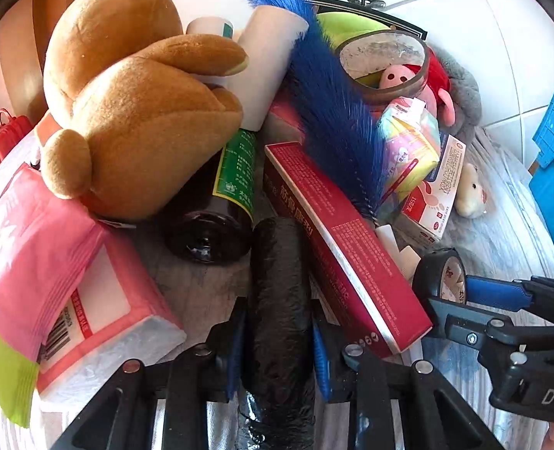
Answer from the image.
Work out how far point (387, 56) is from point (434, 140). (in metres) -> 0.113 metres.
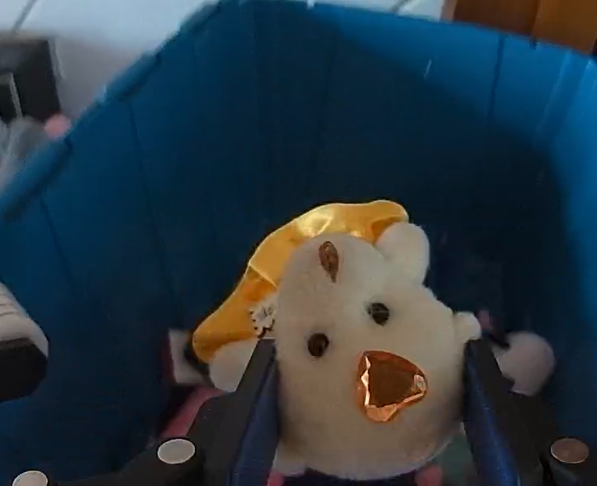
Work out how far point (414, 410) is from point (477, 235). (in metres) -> 0.488 metres.
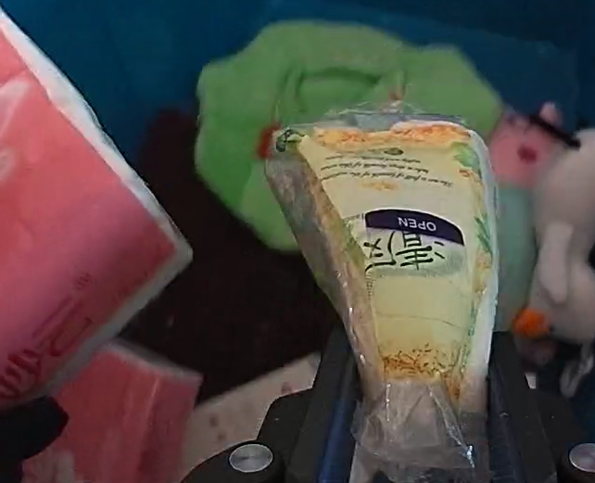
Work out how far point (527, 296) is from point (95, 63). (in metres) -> 0.283 metres.
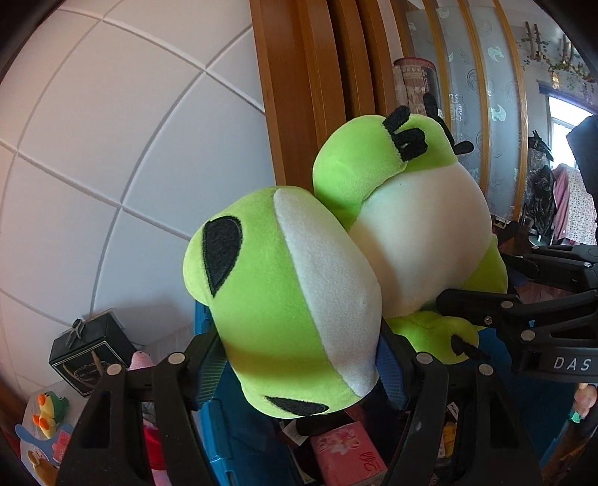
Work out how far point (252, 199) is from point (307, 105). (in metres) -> 0.515 metres.
